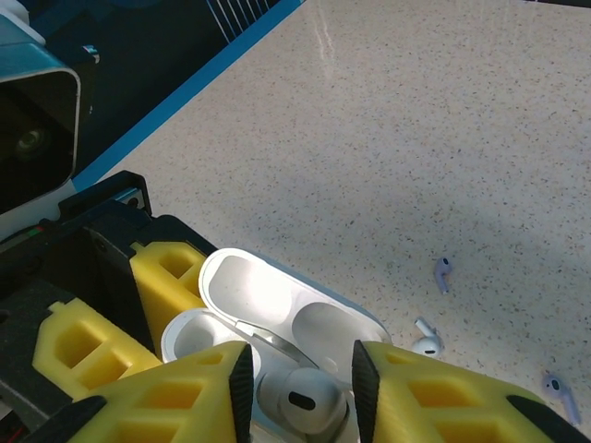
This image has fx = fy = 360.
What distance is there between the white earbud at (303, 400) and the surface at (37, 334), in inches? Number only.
3
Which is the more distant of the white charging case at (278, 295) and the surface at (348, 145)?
surface at (348, 145)
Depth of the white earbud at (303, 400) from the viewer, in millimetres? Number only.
92
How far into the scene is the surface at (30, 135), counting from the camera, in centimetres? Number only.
9
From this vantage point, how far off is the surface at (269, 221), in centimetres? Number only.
42
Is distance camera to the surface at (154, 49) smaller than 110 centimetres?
yes
